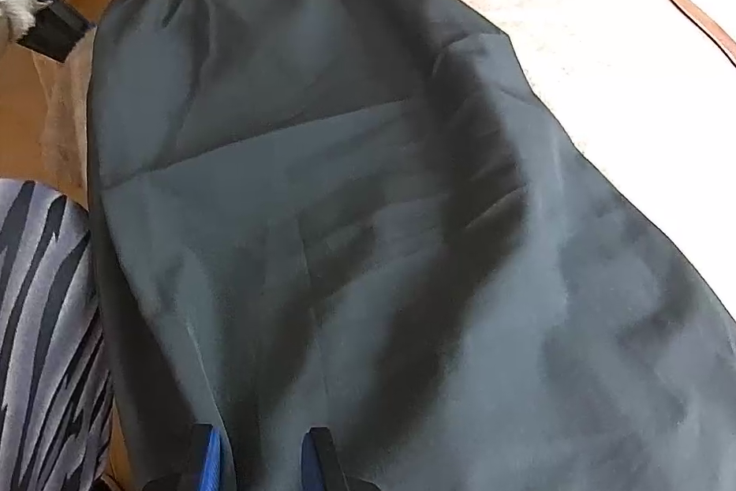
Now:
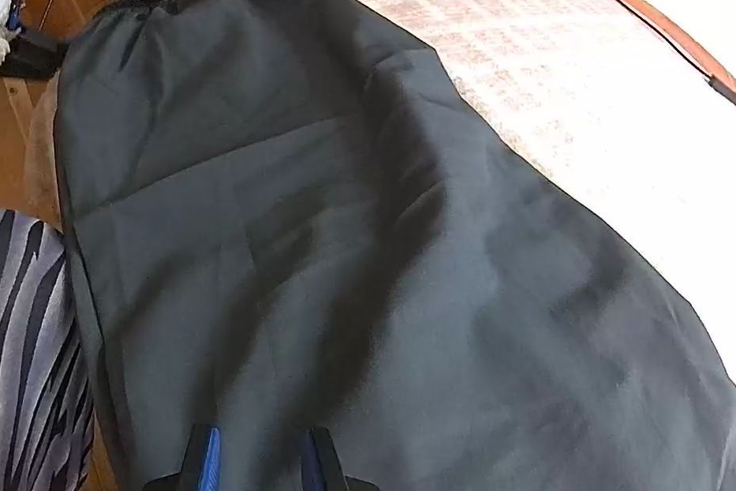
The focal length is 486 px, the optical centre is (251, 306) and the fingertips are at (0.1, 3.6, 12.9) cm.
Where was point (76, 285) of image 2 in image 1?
[101, 269]
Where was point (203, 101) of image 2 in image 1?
[254, 68]
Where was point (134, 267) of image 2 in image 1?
[169, 250]
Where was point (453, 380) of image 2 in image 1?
[518, 409]
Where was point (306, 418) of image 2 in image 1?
[360, 445]
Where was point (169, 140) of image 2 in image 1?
[213, 109]
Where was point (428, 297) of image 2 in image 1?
[499, 313]
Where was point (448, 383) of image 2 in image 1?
[514, 412]
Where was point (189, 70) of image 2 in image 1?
[239, 32]
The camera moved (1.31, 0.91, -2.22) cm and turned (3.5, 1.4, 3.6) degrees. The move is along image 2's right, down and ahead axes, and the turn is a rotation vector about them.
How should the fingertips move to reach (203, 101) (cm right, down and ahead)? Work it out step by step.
Same point in image 1: (254, 68)
Lens distortion: significant, but it mostly cancels in the depth
Without the rotation = (254, 68) rotated by (-3.5, -1.4, -3.6) degrees = (229, 104)
Parallax in x = 229 − 203 = 26 px
Pixels from centre = 229 − 251 = -22 px
Depth = (focal length × move right − pixels from centre × move ahead) / parallax = (486 × 1.31 − (-22) × (-2.22)) / 26 = (636.66 − 48.84) / 26 = 587.82 / 26 = 22.6 cm
Right of the camera ≈ -2.4 cm
Down from the camera ≈ -10.2 cm
Offset = (right, down, depth) − fingertips = (-2.4, -10.2, 22.6) − (0.1, 3.6, 12.9) = (-2.5, -13.8, 9.7) cm
Would closing now pinch that exact spot? no
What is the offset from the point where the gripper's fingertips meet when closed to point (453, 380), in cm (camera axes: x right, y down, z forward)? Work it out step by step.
Same point in image 1: (518, 409)
Lens distortion: too large to triangulate
Depth by eye ≈ 15.3 cm
Right of the camera ≈ 6.8 cm
Down from the camera ≈ 2.5 cm
Offset = (right, down, depth) − fingertips = (6.8, 2.5, 15.3) − (0.1, 3.6, 12.9) = (6.7, -1.1, 2.4) cm
Would closing now pinch that exact spot? no
